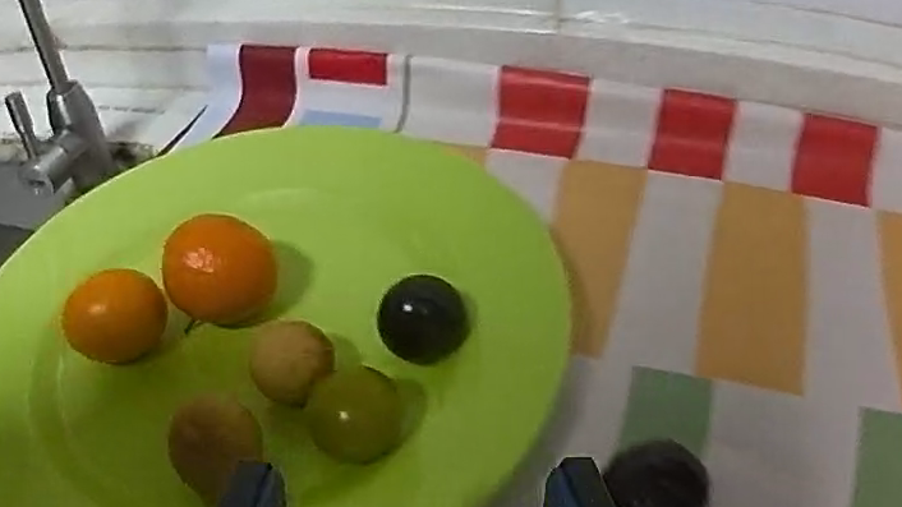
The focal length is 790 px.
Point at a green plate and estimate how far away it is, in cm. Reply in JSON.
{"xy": [58, 441], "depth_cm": 23.9}
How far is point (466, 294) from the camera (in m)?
0.264
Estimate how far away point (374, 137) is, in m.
0.326
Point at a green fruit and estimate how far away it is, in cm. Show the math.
Location: (355, 406)
Endpoints: (305, 415), (403, 415)
Apparent size = 403 − 305 = 98 px
Real size ≈ 2.8 cm
Distance = focal length × real size / apparent size = 790 × 2.8 / 98 = 22.6 cm
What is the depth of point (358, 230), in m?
0.303
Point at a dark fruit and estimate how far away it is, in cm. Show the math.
Location: (419, 319)
Endpoints: (382, 339), (462, 299)
Apparent size = √((462 − 382)² + (339 − 299)²) = 89 px
Real size ≈ 2.8 cm
Distance = focal length × real size / apparent size = 790 × 2.8 / 89 = 24.9 cm
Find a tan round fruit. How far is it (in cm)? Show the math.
Location: (291, 355)
Endpoints: (259, 391), (316, 327)
Apparent size = √((316 − 259)² + (391 − 327)²) = 86 px
Real size ≈ 2.6 cm
Distance = focal length × real size / apparent size = 790 × 2.6 / 86 = 23.9 cm
